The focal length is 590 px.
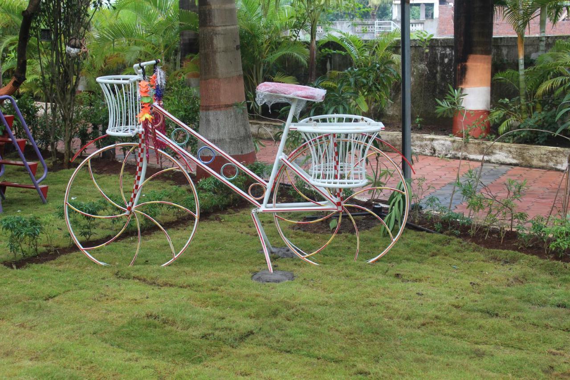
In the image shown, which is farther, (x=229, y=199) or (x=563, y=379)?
(x=229, y=199)

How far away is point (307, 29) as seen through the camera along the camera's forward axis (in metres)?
11.4

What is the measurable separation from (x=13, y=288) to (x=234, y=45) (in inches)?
144

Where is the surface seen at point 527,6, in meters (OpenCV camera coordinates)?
(3.42, -2.60, 8.27)

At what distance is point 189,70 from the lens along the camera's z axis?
32.1 ft

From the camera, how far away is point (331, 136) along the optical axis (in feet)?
13.1

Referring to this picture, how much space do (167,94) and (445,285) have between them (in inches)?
247

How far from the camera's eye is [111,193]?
6.77 metres

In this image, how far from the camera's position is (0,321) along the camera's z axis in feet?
11.9

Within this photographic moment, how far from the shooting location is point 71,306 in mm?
3809

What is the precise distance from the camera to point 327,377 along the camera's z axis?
2.96 m

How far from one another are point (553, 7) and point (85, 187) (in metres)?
6.87

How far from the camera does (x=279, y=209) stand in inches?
176

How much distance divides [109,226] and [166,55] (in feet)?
23.2

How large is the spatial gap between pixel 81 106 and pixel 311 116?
18.6ft

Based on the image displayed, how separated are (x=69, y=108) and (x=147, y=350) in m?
5.67

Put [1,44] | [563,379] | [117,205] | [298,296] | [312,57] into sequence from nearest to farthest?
[563,379]
[298,296]
[117,205]
[312,57]
[1,44]

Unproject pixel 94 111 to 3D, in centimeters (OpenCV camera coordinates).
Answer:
(-280, -115, 861)

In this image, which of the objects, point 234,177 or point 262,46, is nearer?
point 234,177

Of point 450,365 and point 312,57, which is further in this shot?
point 312,57

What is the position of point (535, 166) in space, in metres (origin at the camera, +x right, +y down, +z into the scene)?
(3.38, -0.32, 7.91)

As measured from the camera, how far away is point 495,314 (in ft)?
12.0

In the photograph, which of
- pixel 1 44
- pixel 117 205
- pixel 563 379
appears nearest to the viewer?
pixel 563 379
